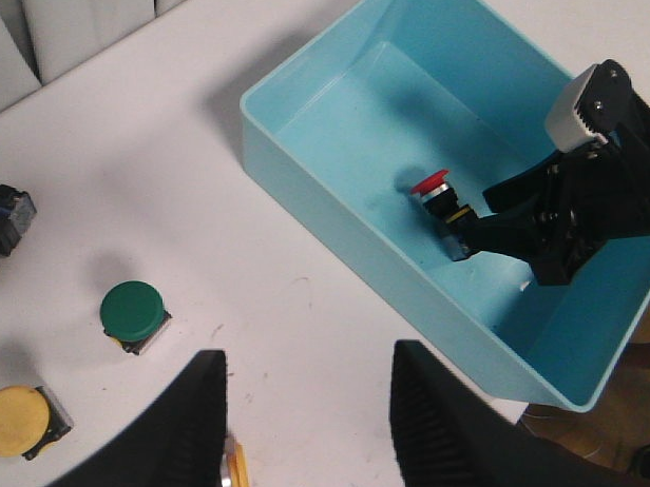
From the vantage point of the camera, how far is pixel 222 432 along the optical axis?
0.102 meters

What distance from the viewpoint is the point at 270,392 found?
40.4 cm

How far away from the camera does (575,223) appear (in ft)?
1.119

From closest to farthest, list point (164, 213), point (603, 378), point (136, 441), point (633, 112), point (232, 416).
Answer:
point (136, 441)
point (633, 112)
point (603, 378)
point (232, 416)
point (164, 213)

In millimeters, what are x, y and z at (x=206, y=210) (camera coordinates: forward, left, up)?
(434, 100, 28)

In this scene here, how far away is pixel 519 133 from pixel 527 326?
0.187m

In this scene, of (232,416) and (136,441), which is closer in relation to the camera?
(136,441)

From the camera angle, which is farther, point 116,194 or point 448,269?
point 448,269

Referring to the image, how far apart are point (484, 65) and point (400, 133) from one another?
98 millimetres

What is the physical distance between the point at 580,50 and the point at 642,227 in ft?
1.193

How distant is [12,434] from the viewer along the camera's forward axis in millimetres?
290

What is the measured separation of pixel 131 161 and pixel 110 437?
21.3cm

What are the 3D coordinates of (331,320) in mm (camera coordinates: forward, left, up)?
(432, -6, -64)

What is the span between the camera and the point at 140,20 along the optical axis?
454 millimetres

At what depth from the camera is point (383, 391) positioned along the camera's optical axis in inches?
16.73

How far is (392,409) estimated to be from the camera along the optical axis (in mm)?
121

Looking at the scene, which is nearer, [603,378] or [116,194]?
[603,378]

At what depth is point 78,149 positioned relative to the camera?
42.2 centimetres

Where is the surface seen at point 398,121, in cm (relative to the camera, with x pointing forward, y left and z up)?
(50.0, -7.1, 11.9)

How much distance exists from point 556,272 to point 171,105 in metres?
0.337

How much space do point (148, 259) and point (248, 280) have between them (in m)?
0.080

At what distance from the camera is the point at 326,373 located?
1.372 ft

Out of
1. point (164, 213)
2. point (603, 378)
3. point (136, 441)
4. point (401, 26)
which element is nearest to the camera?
point (136, 441)
